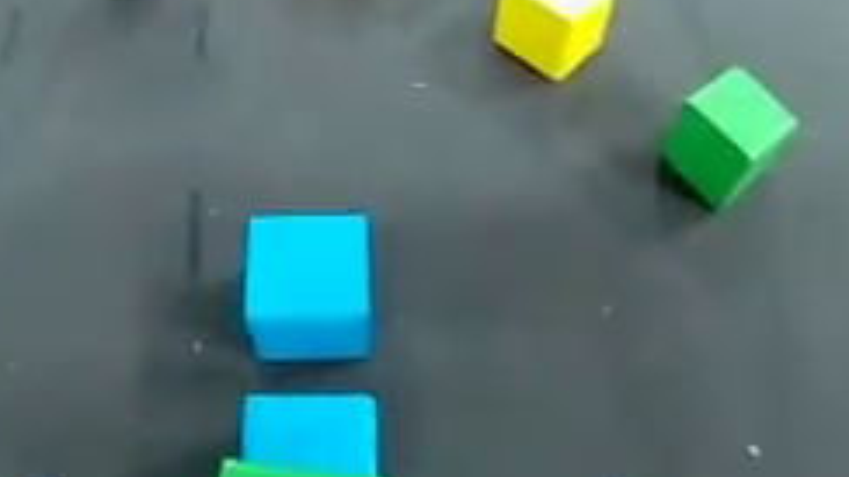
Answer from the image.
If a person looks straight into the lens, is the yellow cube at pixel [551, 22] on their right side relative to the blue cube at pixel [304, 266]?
no

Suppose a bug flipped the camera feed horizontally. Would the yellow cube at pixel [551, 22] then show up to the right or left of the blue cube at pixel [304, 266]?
left

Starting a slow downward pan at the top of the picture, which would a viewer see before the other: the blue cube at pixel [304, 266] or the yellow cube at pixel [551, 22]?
the yellow cube

